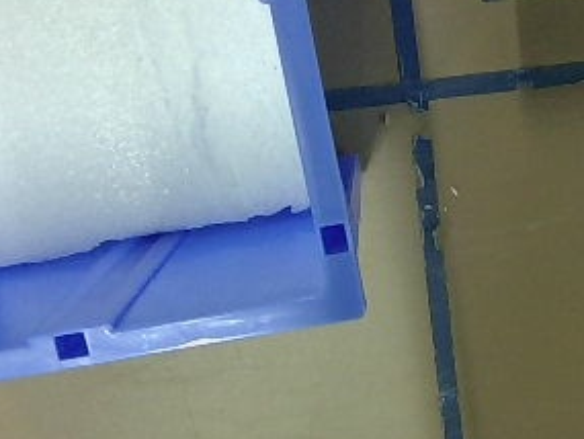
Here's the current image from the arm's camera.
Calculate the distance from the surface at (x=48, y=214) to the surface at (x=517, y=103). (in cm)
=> approx. 21.8 centimeters
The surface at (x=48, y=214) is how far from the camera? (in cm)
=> approx. 44.5 centimeters
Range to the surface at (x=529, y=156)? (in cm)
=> approx. 44.6 centimeters
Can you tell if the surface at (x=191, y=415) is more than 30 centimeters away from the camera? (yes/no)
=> yes
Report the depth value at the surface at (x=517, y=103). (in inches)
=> approx. 17.3 inches
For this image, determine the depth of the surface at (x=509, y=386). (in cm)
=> approx. 47.8 centimeters
